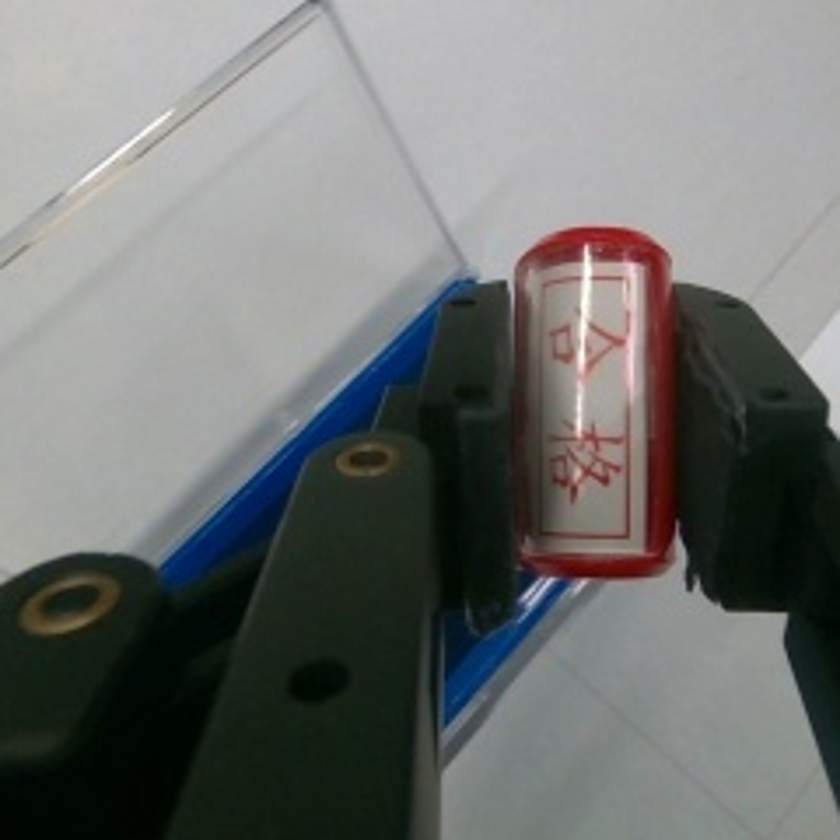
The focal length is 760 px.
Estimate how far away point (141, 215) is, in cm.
24.8
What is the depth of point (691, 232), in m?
0.244
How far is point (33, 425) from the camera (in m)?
0.225
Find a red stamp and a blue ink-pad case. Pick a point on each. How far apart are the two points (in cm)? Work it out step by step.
Red stamp: pixel (593, 421), depth ~ 10.1 cm
Blue ink-pad case: pixel (267, 491), depth ~ 20.3 cm
Offset across the image ~ 8.1 cm
Depth offset = 20.3 - 10.1 = 10.2 cm
Distance = sqrt(offset across the image**2 + depth offset**2) = sqrt(8.1**2 + 10.2**2) = 13.0 cm
